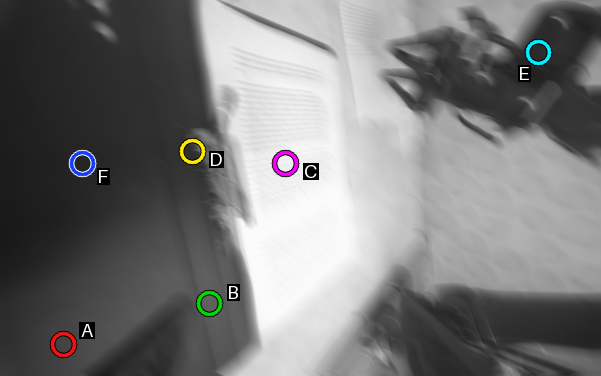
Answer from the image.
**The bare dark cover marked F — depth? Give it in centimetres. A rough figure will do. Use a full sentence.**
The depth of the bare dark cover marked F is 13 centimeters.

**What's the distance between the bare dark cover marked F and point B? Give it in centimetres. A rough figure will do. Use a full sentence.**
As the crow flies, the bare dark cover marked F to point B is 14 centimeters.

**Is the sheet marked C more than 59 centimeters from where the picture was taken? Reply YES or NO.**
NO.

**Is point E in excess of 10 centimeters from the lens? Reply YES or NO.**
YES.

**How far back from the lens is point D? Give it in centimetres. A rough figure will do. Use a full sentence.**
The z-distance from the camera to point D is 17 centimeters.

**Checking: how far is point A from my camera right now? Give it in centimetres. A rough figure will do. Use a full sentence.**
From the lens, point A is about 12 centimeters away.

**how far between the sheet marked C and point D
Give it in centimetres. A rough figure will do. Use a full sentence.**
The distance separating the sheet marked C and point D is roughly 10 centimeters.

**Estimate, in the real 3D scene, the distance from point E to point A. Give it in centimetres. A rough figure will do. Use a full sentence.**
Measured in 3D, the distance from point E to point A is 52 centimeters.

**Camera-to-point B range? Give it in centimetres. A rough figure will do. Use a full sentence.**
In this image, the depth of point B is roughly 19 centimeters.

